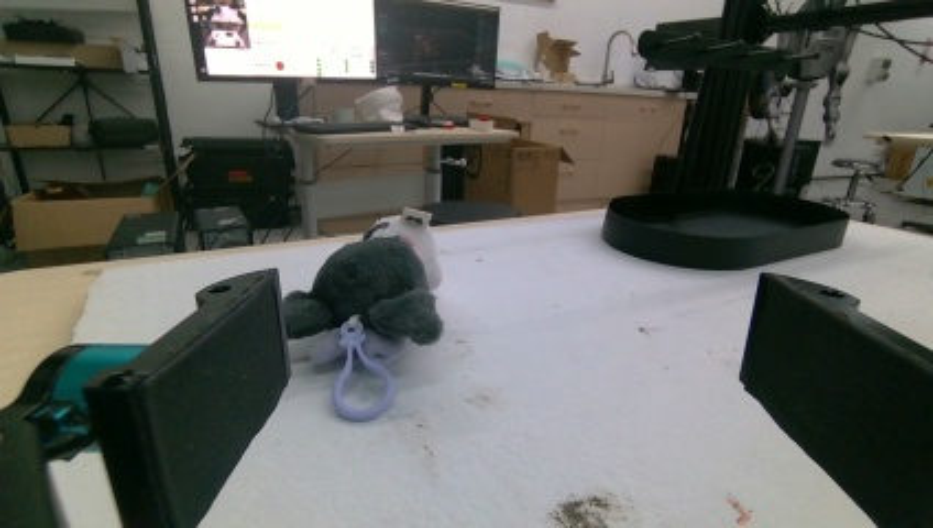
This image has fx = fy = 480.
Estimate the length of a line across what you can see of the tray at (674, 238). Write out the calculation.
Physical size ≈ 24.6 cm
Edges: (604, 231), (843, 231)
Size in pixels = 843 - 604 = 239 px
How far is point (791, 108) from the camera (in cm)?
309.8
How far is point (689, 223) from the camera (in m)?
0.561
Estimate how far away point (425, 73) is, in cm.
194.7
